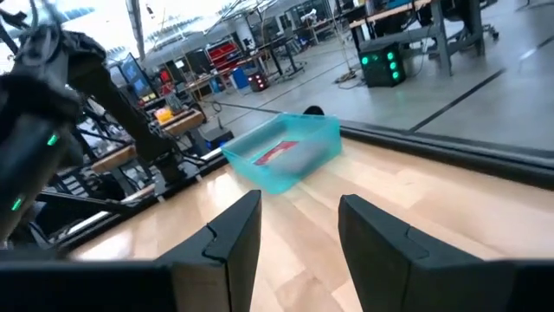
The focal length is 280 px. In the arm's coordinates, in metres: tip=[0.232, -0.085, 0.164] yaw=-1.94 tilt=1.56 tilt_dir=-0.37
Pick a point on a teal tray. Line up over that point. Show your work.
Teal tray: at (286, 152)
Going straight down, the gripper lands: below the picture
Gap right in the picture ≈ -0.039 m
Gap up in the picture ≈ 0.364 m
Picture right, in the arm's axes = (cos(yaw), sin(yaw)) = (cos(-1.94), sin(-1.94)) = (-0.361, -0.933)
Picture up, in the arm's axes = (-sin(yaw), cos(yaw)) = (0.933, -0.361)
Move = gap right · picture right + gap up · picture up = -0.039 · (-0.361, -0.933) + 0.364 · (0.933, -0.361) = (0.354, -0.095) m
New position = tip + move = (0.232, -0.085) + (0.354, -0.095) = (0.586, -0.180) m
Length of the move = √(0.354² + (-0.095)²) = 0.367 m
Lined up to begin with (within 0.02 m)? 0.367 ≥ 0.02, so no
